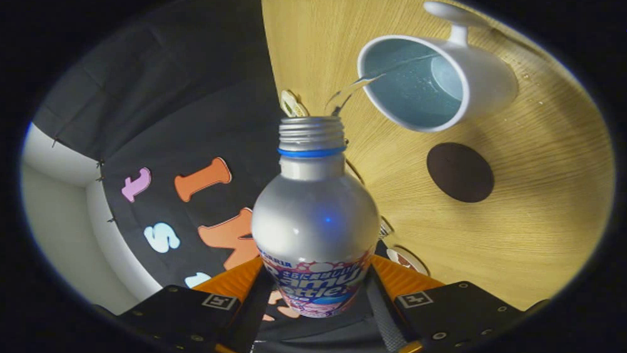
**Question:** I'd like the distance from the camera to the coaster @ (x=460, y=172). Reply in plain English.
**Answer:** From the lens, the coaster @ (x=460, y=172) is about 0.158 m away.

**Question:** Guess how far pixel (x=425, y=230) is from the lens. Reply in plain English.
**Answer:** Looking through the camera, pixel (x=425, y=230) is about 0.272 m away.

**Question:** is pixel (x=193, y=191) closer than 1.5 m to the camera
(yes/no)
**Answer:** yes

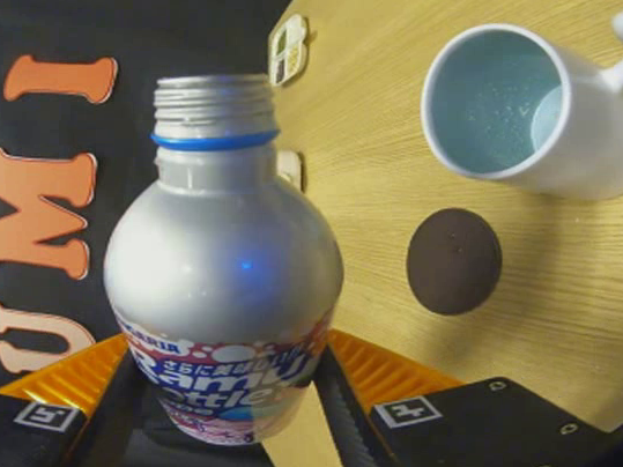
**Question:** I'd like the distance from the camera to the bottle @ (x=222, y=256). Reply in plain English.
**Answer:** From the lens, the bottle @ (x=222, y=256) is about 0.079 m away.

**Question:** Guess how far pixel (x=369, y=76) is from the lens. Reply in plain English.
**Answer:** Looking through the camera, pixel (x=369, y=76) is about 0.282 m away.

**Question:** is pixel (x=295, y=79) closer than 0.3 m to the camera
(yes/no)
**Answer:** no

